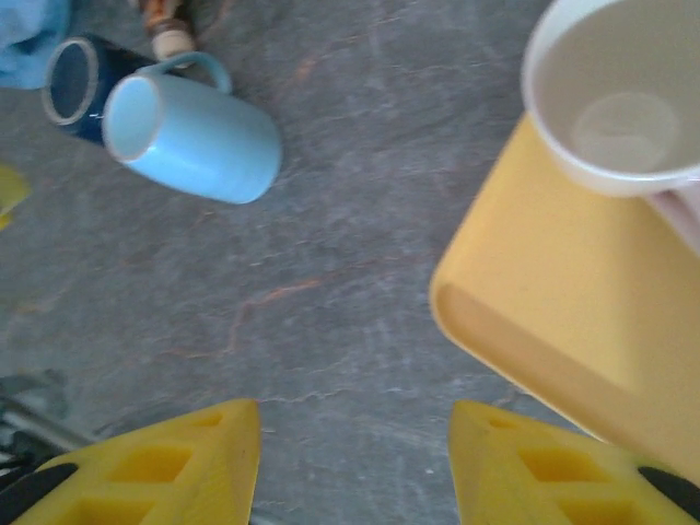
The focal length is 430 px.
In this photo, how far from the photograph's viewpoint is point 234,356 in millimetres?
363

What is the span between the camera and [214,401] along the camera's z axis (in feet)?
1.221

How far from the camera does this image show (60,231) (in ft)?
1.616

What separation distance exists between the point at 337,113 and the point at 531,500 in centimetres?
30.3

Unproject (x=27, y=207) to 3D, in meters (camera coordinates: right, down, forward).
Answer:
(-0.407, -0.064, 0.528)

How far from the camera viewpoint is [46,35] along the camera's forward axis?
47.9 centimetres

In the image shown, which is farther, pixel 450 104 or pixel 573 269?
pixel 450 104

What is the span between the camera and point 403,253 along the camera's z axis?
0.966ft

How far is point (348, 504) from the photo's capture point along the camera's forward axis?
309 millimetres

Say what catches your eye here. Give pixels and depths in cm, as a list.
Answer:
- cream mug (618, 98): 22.7 cm

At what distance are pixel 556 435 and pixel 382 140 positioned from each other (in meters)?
0.258

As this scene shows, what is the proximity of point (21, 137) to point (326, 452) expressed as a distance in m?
0.550

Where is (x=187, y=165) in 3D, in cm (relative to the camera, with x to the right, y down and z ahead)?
(-11.1, -6.2, 28.4)

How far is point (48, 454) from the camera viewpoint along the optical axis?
0.479 m

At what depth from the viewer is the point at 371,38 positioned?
31.0 cm

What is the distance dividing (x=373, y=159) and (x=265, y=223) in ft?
0.348

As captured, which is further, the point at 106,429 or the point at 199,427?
the point at 106,429

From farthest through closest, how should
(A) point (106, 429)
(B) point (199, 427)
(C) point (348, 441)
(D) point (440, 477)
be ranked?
(A) point (106, 429), (C) point (348, 441), (D) point (440, 477), (B) point (199, 427)
